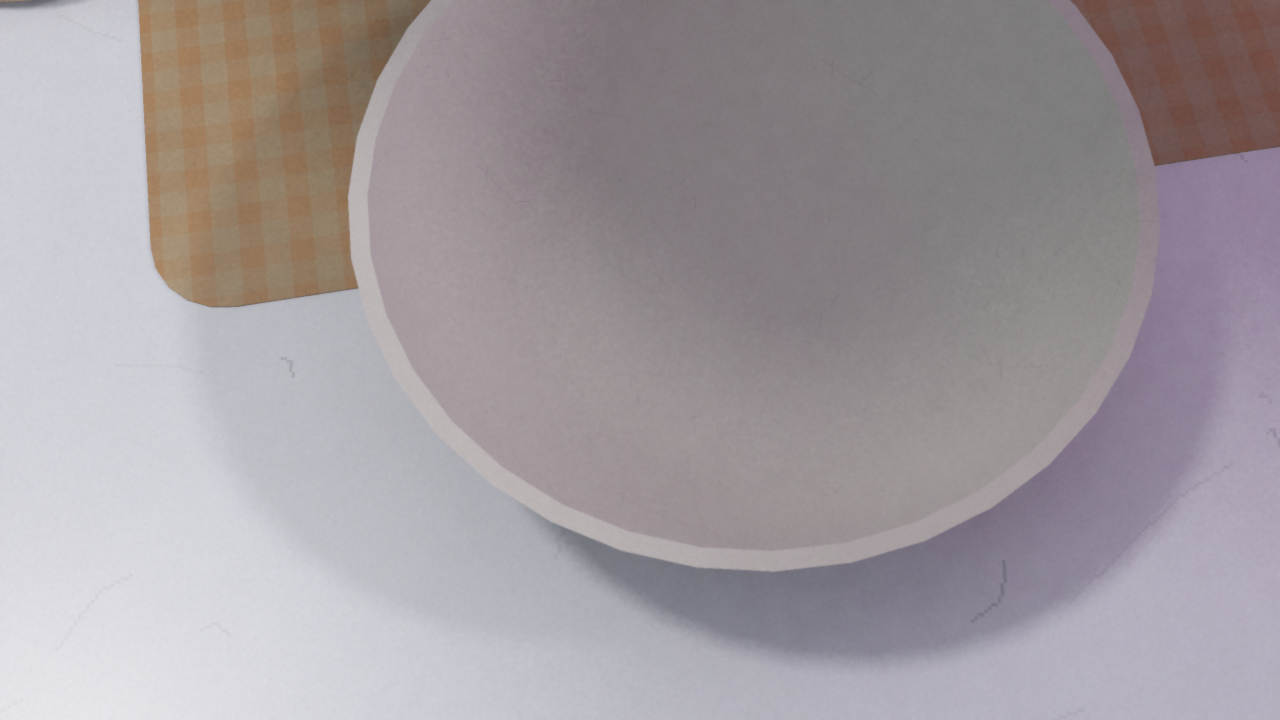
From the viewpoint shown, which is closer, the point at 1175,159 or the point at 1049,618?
the point at 1049,618

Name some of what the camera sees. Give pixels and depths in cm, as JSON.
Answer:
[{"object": "bowl", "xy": [754, 259], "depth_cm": 29.2}]

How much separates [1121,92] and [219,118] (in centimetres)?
15.7

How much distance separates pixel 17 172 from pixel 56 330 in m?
0.033

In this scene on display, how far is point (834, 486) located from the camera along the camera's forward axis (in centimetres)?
26.7

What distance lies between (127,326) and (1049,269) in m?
0.155

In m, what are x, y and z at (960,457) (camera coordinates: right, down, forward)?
(0.049, 0.015, 0.261)

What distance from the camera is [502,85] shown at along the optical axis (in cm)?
29.2

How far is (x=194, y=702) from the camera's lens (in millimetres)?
267

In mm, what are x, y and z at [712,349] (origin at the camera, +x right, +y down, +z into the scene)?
(12, -2, 285)

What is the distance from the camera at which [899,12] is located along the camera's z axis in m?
0.297

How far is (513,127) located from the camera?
0.294 metres

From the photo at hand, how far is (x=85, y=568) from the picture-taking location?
10.89 inches

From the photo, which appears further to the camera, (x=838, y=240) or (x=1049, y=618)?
(x=838, y=240)

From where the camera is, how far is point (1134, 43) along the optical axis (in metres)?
0.313

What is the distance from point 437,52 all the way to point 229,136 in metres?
0.050

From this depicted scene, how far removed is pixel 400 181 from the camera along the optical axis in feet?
0.904
